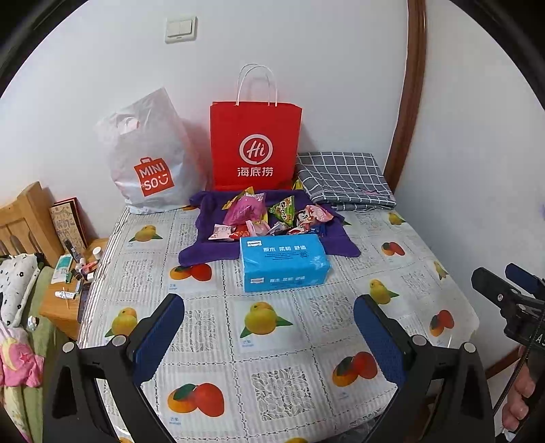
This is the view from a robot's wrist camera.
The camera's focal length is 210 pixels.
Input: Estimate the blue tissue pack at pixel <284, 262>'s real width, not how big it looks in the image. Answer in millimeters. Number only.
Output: 102
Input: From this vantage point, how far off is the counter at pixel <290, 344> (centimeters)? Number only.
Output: 29.7
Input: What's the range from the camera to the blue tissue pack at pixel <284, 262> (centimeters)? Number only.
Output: 35.3
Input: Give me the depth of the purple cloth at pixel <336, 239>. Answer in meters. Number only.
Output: 0.449
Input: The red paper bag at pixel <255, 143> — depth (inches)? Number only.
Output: 19.3
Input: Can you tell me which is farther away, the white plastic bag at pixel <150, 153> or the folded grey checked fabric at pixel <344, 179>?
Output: folded grey checked fabric
